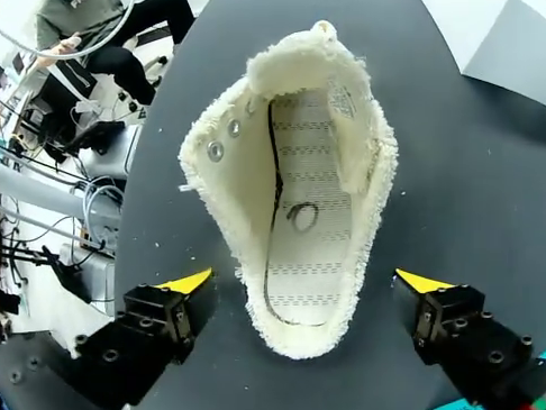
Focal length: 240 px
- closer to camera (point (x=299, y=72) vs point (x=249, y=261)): Point (x=299, y=72)
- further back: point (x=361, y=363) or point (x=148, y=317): Point (x=361, y=363)
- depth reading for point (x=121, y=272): 0.21 metres
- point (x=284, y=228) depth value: 0.18 metres
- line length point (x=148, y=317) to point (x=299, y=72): 0.12 metres
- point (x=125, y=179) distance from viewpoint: 0.84 metres
